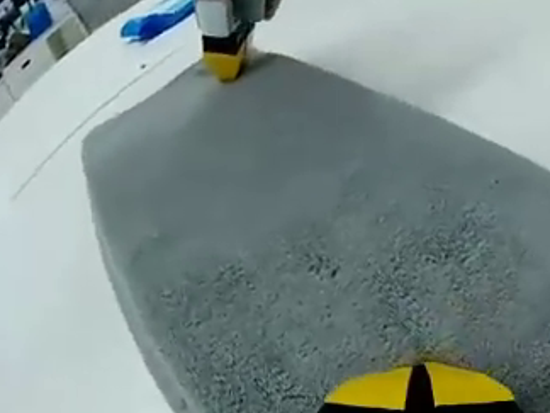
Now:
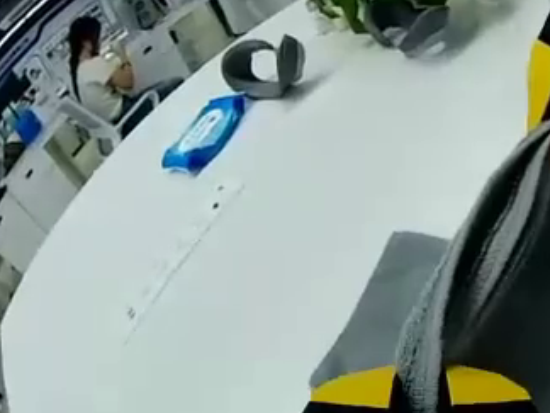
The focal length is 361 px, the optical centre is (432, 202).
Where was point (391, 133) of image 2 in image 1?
[354, 9]
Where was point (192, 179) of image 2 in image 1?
[143, 46]
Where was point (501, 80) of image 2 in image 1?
out of view
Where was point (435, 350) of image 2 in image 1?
moved
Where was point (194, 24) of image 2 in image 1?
out of view
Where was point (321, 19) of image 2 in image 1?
out of view
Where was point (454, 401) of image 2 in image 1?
on the gripper
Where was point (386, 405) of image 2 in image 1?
on the gripper
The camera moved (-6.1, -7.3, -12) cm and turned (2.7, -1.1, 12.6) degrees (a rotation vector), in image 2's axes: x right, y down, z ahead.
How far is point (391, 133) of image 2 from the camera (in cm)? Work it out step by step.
Same point in image 1: (354, 9)
Lens distortion: too large to triangulate
Depth by eye ≈ 45.8 cm
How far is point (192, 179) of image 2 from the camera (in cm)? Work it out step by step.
Same point in image 1: (143, 46)
Lens distortion: too large to triangulate
Depth by eye ≈ 49.0 cm
